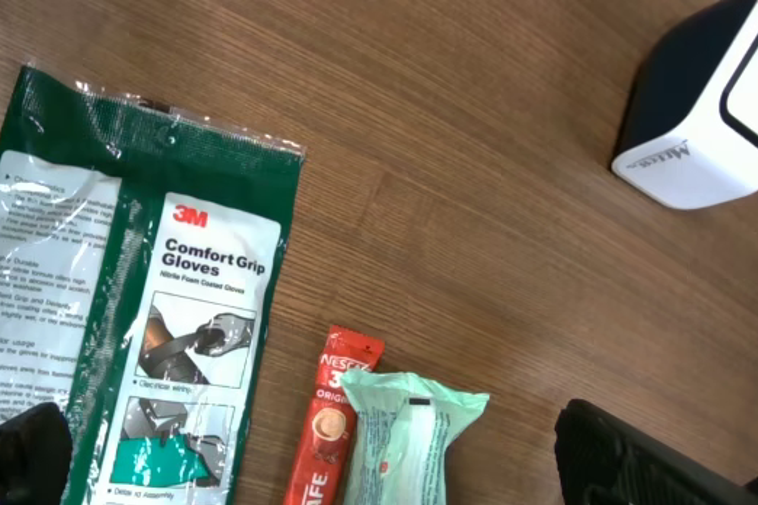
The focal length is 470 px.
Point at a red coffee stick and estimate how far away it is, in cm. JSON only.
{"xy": [352, 349], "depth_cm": 25.2}
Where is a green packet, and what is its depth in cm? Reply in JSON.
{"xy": [129, 234], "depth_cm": 21.2}
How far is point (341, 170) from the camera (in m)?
0.265
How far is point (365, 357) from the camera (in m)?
0.253
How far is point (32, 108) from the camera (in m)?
0.210
